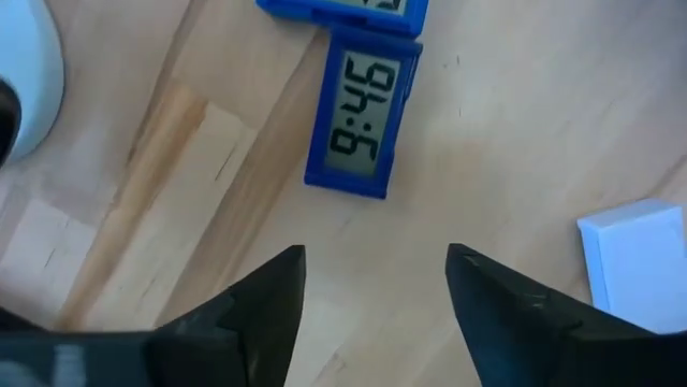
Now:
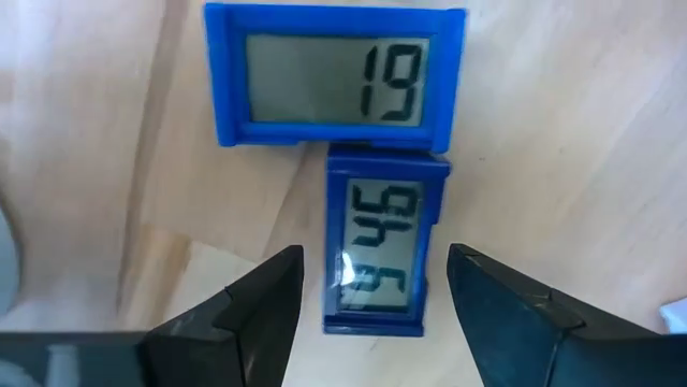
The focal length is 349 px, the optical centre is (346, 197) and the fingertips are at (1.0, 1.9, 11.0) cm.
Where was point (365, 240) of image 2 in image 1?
[350, 107]
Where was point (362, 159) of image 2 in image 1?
[358, 33]
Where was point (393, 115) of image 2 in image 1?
[385, 4]
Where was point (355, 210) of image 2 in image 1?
[347, 78]
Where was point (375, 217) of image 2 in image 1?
[360, 88]
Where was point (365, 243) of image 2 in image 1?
[350, 109]
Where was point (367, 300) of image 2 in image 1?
[344, 161]
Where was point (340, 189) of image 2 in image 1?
[337, 59]
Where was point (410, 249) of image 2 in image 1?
[383, 121]
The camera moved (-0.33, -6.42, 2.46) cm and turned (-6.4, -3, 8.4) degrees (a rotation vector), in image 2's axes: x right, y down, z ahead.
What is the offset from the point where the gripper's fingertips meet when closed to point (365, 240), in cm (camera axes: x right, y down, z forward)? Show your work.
Same point in image 1: (350, 107)
Lens distortion: small
With the camera's turn undone = (350, 107) rotated by (6.4, 3, -8.4) degrees = (352, 63)
Parallax in y = 63 - 240 = -177 px
Pixels from centre = 63 - 197 = -134 px
Depth = (focal length × move down - pixels from centre × move ahead) / parallax = (349 × (-6.42) - (-134) × 2.46) / (-177) = (-2240.58 - (-329.64)) / (-177) = -1910.94 / (-177) = 10.8 cm
Right of the camera = (x - centre x) × depth / focal length = (365 - 346) × 10.8 / 349 = 0.6 cm
Down from the camera = (y - centre y) × depth / focal length = (240 - 197) × 10.8 / 349 = 1.3 cm
From the fingertips = (right, down, depth) - fingertips = (0.6, 1.3, 10.8) - (1.0, 1.9, 11.0) = (-0.4, -0.6, -0.2) cm
Between the fingers? yes
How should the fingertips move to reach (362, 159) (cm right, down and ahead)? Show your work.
Same point in image 1: (358, 33)
Lens distortion: small
With the camera's turn undone = (358, 33) rotated by (6.4, 3, -8.4) degrees = (349, -19)
Parallax in y = -19 - 159 = -178 px
Pixels from centre = -19 - 197 = -216 px
Depth = (focal length × move down - pixels from centre × move ahead) / parallax = (349 × (-6.42) - (-216) × 2.46) / (-178) = (-2240.58 - (-531.36)) / (-178) = -1709.22 / (-178) = 9.6 cm
Right of the camera = (x - centre x) × depth / focal length = (362 - 346) × 9.6 / 349 = 0.4 cm
Down from the camera = (y - centre y) × depth / focal length = (159 - 197) × 9.6 / 349 = -1.0 cm
From the fingertips = (right, down, depth) - fingertips = (0.4, -1.0, 9.6) - (1.0, 1.9, 11.0) = (-0.6, -2.9, -1.4) cm
Between the fingers? no
